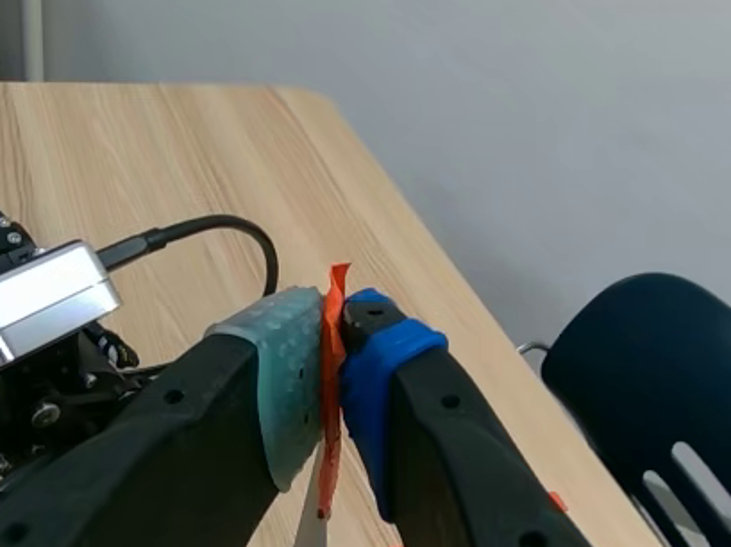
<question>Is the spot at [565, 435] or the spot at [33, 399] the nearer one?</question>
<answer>the spot at [33, 399]</answer>
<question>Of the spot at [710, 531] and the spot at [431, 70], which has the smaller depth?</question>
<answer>The spot at [710, 531] is in front.</answer>
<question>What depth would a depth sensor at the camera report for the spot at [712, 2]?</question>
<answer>Approximately 88.3 cm.</answer>
